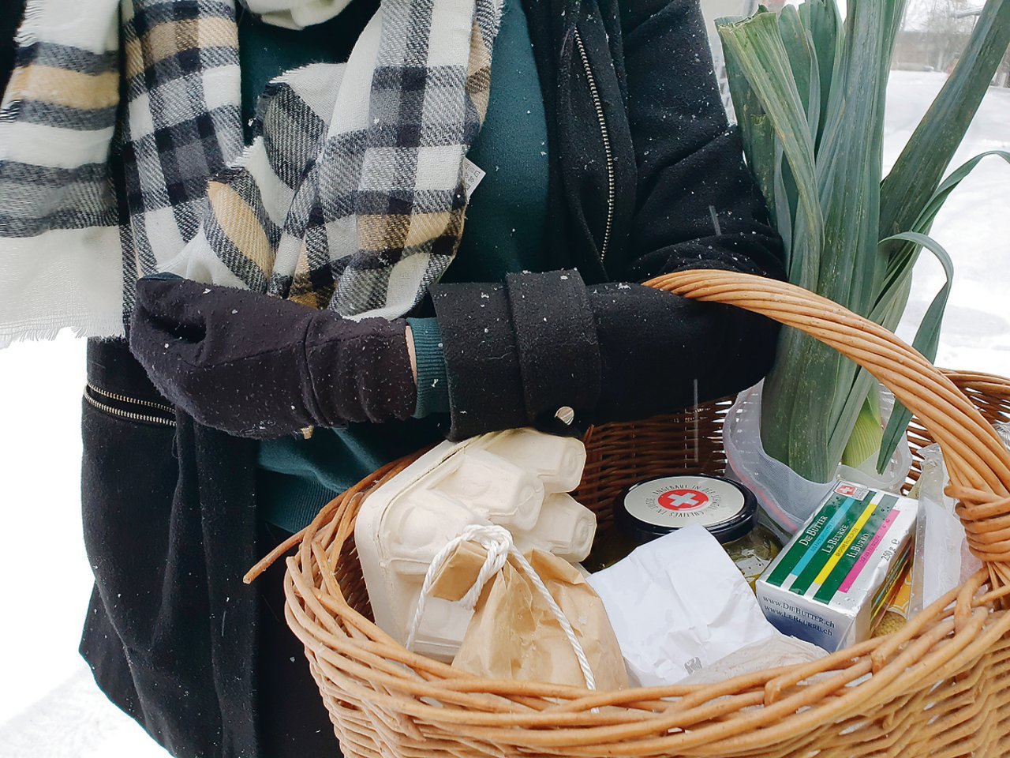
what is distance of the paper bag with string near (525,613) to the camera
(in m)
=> 0.531 m.
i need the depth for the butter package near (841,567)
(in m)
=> 0.579 m.
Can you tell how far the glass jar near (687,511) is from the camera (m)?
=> 0.653 m.
